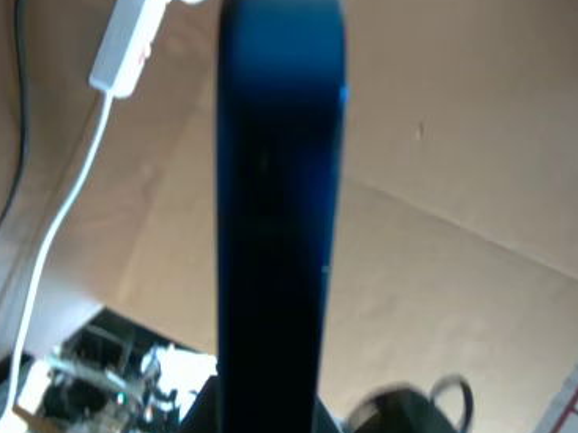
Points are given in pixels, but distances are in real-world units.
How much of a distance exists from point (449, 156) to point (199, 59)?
0.438 metres

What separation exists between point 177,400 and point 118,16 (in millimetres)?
2397

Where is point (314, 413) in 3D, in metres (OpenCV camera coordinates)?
(0.003, 0.023, 0.061)

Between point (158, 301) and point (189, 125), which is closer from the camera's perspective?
point (189, 125)

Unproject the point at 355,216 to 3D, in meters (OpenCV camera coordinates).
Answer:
(0.112, 0.000, 0.892)

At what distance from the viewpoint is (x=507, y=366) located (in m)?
0.908

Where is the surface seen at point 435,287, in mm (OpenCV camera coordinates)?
(252, 123, 899)

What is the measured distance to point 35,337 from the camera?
0.618 metres

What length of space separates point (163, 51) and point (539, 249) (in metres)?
0.680

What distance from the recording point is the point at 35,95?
0.374 metres

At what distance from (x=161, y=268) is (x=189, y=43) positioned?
432mm

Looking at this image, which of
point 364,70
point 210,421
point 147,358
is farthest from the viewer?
point 147,358

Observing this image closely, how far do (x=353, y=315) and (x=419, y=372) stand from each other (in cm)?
15.7

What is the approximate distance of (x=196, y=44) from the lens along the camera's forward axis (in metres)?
0.730

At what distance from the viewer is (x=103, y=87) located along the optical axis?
1.481ft

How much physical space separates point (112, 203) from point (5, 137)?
33.0cm

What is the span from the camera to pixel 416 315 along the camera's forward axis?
35.76 inches

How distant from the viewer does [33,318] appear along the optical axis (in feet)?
1.903

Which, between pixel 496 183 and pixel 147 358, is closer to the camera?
pixel 496 183

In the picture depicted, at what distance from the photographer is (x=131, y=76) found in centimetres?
47.4

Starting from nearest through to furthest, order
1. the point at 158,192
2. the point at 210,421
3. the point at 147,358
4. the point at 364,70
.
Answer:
the point at 210,421 < the point at 364,70 < the point at 158,192 < the point at 147,358

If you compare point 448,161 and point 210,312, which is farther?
point 210,312

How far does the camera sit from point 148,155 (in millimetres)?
754
